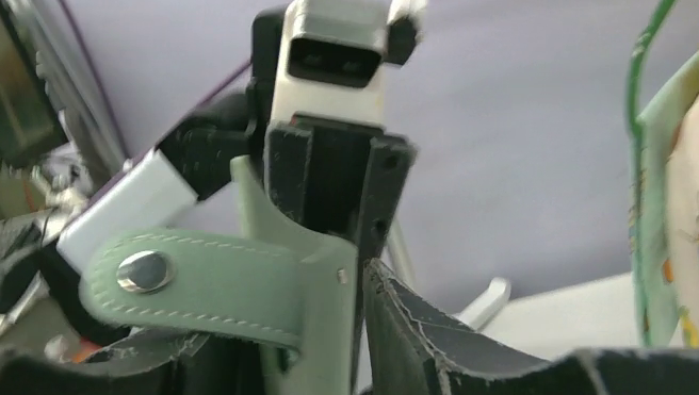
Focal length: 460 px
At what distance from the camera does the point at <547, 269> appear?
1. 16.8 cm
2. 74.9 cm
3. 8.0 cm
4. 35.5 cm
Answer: 2.
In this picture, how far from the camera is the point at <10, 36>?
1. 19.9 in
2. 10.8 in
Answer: 1.
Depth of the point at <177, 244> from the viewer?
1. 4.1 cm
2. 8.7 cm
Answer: 2.
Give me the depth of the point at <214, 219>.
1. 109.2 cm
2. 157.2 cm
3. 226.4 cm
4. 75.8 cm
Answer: 4.
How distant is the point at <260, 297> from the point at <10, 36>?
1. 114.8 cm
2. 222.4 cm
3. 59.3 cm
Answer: 3.
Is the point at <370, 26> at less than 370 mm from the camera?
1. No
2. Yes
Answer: 2.
